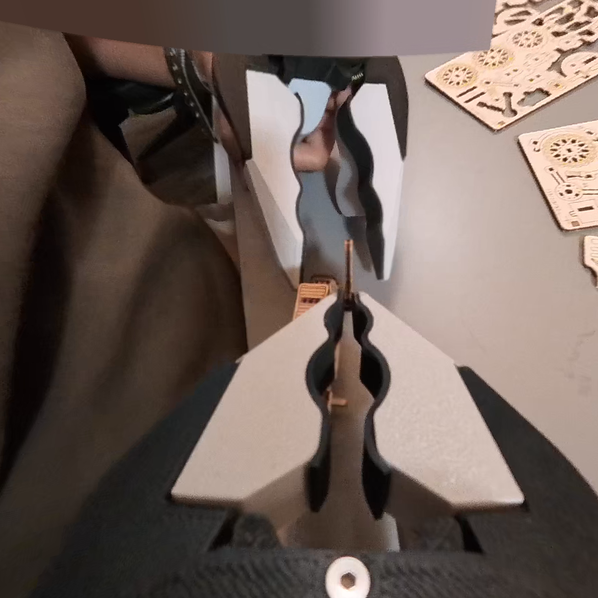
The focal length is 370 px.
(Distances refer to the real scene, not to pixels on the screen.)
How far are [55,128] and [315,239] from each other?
0.142 m

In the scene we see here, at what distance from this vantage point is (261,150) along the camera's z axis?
0.593 feet

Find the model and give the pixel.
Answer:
(312, 296)

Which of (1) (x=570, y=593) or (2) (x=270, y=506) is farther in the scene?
(2) (x=270, y=506)

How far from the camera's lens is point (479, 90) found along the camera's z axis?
28.8cm

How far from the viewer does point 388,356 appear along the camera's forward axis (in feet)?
0.310

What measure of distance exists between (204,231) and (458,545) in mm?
263

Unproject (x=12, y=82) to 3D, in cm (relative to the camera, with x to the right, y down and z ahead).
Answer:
(-12.7, -9.7, 19.8)

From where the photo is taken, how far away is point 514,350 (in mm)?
178

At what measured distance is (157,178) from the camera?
1540 mm

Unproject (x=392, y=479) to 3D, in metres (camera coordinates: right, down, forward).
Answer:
(0.018, 0.034, 0.065)

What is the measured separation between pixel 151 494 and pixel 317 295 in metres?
0.125

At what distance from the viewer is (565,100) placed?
0.864ft

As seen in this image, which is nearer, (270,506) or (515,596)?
(515,596)

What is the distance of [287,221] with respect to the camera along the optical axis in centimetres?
18.2

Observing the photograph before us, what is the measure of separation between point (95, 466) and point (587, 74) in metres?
0.413

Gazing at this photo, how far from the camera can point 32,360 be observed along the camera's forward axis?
176 mm
